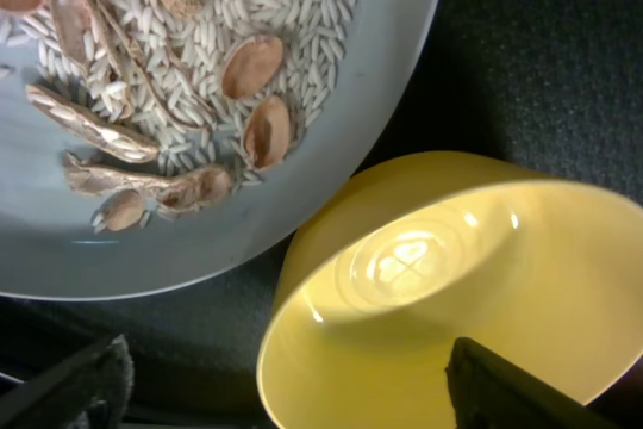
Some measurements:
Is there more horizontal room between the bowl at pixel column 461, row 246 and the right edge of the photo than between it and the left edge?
No
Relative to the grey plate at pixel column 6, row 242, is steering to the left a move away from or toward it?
Toward
